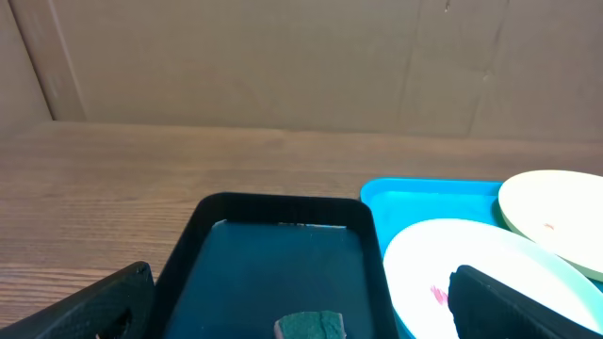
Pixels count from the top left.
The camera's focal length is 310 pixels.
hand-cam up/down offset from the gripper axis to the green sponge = Down by 0.13 metres.
